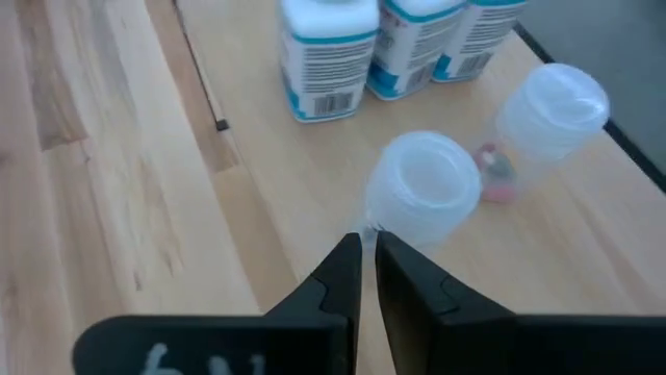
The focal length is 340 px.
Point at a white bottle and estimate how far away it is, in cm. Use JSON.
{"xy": [329, 26], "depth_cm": 12.6}
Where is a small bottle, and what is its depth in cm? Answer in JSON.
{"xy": [552, 116], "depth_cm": 11.9}
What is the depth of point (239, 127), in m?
0.17
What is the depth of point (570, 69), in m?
0.13
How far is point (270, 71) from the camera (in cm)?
19.0
